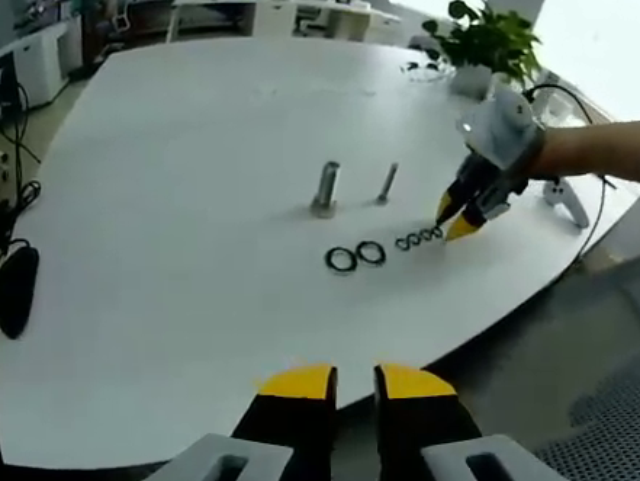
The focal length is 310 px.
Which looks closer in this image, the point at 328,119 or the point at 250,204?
the point at 250,204

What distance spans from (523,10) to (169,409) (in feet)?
10.684

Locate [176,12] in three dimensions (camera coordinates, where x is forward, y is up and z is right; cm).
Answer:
(222.6, 226.0, -153.6)

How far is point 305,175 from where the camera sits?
0.424 meters

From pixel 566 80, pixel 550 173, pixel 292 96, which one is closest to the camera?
pixel 550 173

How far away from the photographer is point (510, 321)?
1.011ft

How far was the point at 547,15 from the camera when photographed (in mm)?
1512

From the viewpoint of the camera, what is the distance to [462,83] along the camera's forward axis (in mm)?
878

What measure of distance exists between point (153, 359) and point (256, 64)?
2.535 ft

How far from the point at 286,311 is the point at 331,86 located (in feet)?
1.942

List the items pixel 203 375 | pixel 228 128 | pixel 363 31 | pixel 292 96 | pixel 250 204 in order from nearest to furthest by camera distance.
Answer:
pixel 203 375, pixel 250 204, pixel 228 128, pixel 292 96, pixel 363 31

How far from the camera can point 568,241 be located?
1.397 feet

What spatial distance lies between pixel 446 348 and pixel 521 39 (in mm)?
995

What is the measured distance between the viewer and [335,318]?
11.20 inches

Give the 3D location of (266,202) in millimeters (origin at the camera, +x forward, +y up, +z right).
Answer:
(375, 46, -67)

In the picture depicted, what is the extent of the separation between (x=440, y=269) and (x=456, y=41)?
2.856ft

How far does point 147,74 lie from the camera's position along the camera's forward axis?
24.98 inches

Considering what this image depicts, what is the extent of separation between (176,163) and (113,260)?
17.9cm

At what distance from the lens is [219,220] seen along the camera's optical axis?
0.345 m

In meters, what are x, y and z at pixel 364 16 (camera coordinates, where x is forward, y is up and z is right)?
(2.836, 2.571, 0.456)

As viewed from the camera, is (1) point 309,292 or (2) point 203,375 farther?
(1) point 309,292

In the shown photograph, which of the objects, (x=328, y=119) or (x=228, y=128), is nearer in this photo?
(x=228, y=128)

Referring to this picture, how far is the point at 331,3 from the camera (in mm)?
2801
